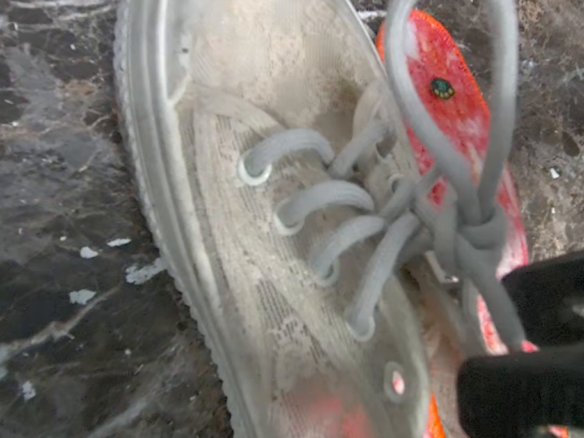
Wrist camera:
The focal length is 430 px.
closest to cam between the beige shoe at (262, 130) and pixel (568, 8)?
the beige shoe at (262, 130)
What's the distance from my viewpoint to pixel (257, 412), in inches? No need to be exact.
approximately 4in
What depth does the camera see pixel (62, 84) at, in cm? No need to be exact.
approximately 16cm
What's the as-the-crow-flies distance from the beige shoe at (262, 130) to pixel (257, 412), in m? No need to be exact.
approximately 0.08m
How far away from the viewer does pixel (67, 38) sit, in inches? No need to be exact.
approximately 7in
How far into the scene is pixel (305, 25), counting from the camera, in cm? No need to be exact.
approximately 16cm
